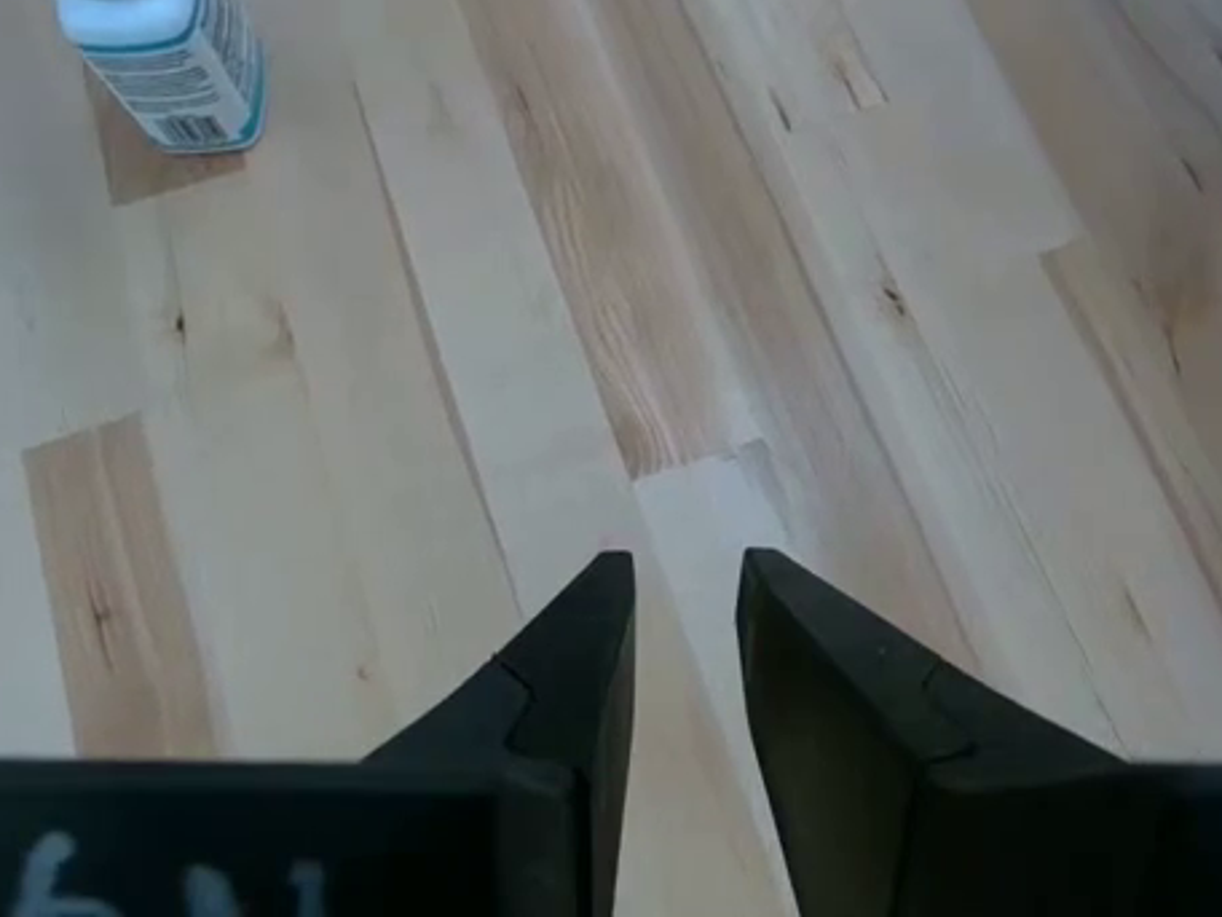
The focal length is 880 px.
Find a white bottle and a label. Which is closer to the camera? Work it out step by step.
White bottle: at (148, 6), depth ≈ 23.0 cm
Label: at (183, 81), depth ≈ 25.5 cm
Depths: 23.0 < 25.5
Closer: white bottle
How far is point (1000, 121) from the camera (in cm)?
30.2
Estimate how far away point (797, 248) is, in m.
0.289
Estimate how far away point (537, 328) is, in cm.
28.2
